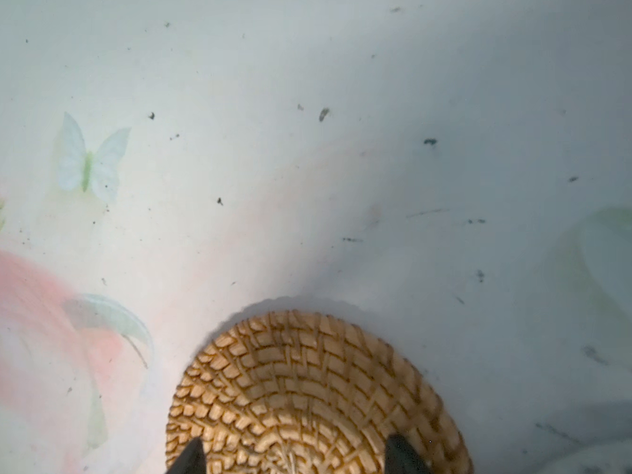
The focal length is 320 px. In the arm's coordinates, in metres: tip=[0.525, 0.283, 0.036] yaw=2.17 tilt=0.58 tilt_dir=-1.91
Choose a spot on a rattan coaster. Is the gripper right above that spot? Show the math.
Rattan coaster: pixel (310, 396)
Where the gripper would land: (299, 435)
Gap right in the image ≈ 0.003 m
Gap up in the image ≈ 0.012 m
Image right, in the arm's axes = (cos(yaw), sin(yaw)) = (cos(2.17), sin(2.17)) = (-0.564, 0.826)
Image up, in the arm's axes = (-sin(yaw), cos(yaw)) = (-0.826, -0.564)
Move = gap right × image right + gap up × image up = 0.003 × (-0.564, 0.826) + 0.012 × (-0.826, -0.564) = (-0.012, -0.004) m
New position = tip + move = (0.525, 0.283) + (-0.012, -0.004) = (0.513, 0.279) m
Length of the move = √((-0.012)² + (-0.004)²) = 0.013 m
Lined up (within 0.02 m)? 0.013 < 0.02, so yes
